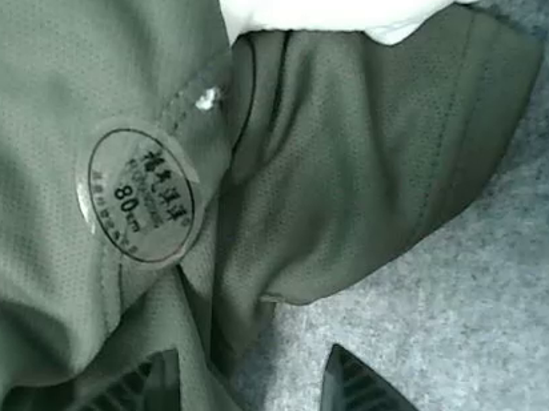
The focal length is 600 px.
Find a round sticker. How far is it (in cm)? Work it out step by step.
Position in the image: (140, 188)
Endpoints: (141, 131), (141, 261)
Span in the image = 261 - 131 = 130 px
Actual span ≈ 2.9 cm
Distance from the camera = focal length · actual span / span in the image = 600 · 2.9 / 130 = 13.4 cm
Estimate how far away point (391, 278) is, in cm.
17.9
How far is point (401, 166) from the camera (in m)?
0.158
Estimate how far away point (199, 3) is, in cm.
12.8
